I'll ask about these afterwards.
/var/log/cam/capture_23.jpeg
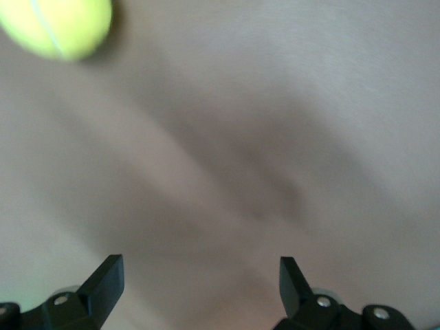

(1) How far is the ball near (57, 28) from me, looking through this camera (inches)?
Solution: 6.5 in
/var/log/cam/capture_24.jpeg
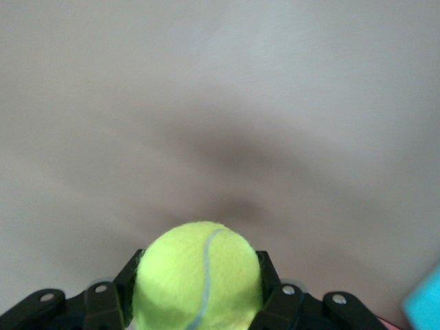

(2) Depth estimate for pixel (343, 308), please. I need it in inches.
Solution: 3.9 in
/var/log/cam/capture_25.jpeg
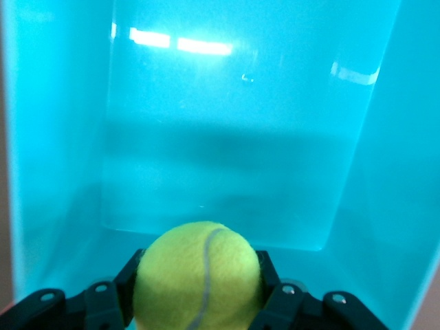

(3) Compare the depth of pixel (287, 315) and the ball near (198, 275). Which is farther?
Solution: the ball near (198, 275)
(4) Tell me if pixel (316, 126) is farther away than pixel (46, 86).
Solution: yes
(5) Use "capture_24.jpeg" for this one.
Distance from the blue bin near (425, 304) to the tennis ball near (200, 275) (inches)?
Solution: 9.4 in
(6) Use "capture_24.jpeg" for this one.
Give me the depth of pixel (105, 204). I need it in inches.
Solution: 10.2 in
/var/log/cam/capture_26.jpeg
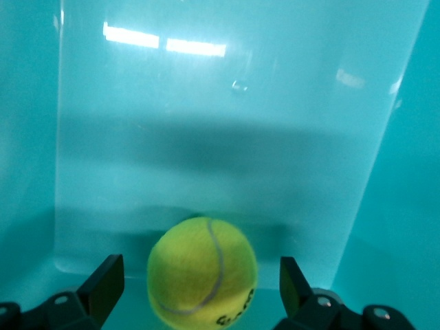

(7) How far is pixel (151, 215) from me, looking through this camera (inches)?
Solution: 7.5 in
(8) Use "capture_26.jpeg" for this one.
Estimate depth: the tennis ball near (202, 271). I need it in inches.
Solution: 6.0 in
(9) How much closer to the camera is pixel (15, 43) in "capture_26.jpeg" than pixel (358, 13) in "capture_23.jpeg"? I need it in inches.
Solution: 1.5 in
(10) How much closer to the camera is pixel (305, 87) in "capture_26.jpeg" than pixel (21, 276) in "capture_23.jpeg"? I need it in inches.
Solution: 5.6 in
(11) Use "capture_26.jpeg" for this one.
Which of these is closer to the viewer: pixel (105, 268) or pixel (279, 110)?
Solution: pixel (105, 268)
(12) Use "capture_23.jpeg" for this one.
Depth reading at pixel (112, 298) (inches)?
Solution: 5.3 in
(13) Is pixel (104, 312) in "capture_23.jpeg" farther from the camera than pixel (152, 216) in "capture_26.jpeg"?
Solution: no
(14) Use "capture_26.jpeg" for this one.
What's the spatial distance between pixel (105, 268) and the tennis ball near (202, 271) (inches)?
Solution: 2.1 in
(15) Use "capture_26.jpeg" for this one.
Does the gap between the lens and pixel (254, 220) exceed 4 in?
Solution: yes
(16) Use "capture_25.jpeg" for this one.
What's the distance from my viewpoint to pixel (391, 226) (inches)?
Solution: 7.9 in
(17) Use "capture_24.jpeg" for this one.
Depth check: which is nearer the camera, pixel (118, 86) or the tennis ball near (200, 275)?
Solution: the tennis ball near (200, 275)
